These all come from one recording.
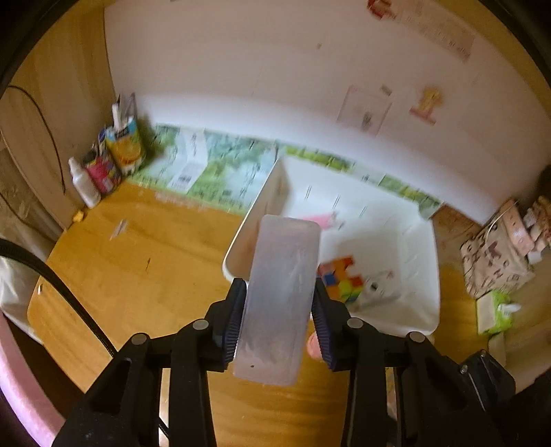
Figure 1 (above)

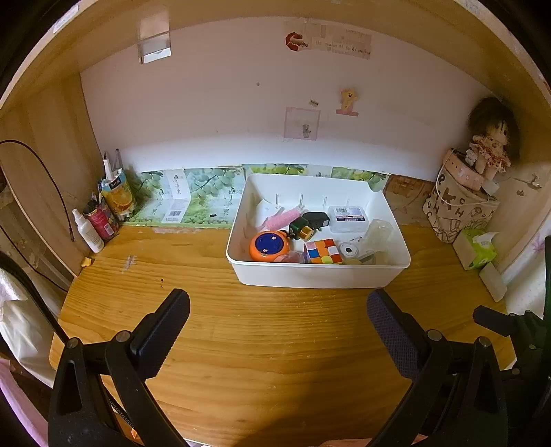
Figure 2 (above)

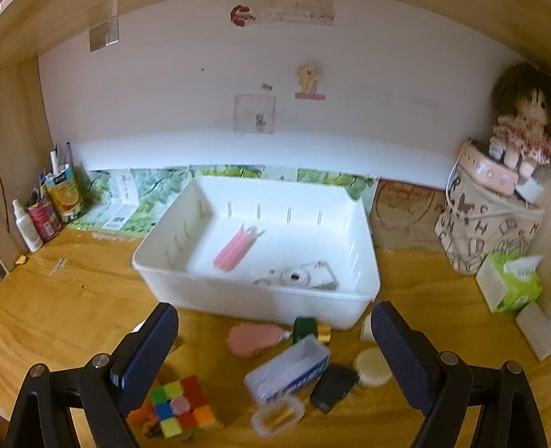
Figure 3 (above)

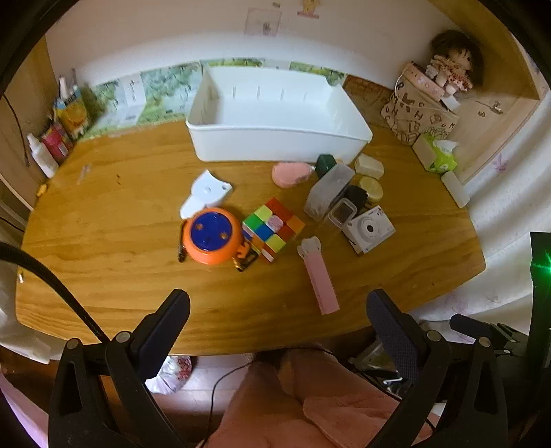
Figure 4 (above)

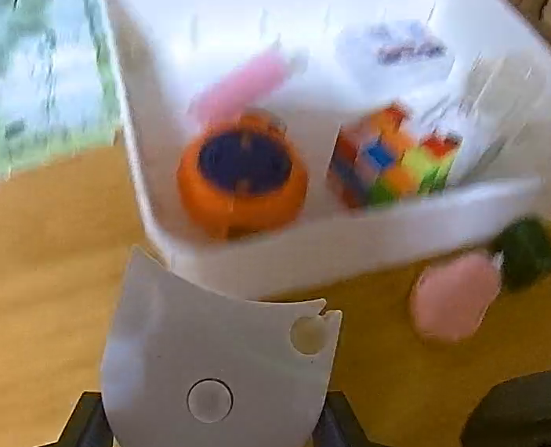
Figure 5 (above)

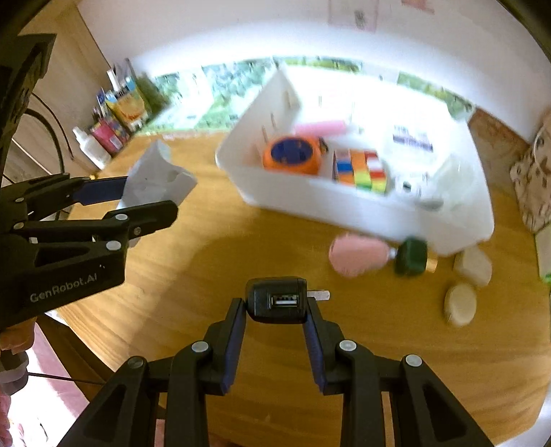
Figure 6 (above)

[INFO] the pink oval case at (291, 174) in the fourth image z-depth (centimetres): 33.5
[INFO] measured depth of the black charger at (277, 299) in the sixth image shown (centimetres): 10.5
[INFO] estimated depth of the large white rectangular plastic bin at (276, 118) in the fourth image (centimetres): 41.8
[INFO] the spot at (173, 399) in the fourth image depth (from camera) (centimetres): 65.9
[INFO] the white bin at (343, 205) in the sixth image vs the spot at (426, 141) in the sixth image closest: white bin at (343, 205) in the sixth image
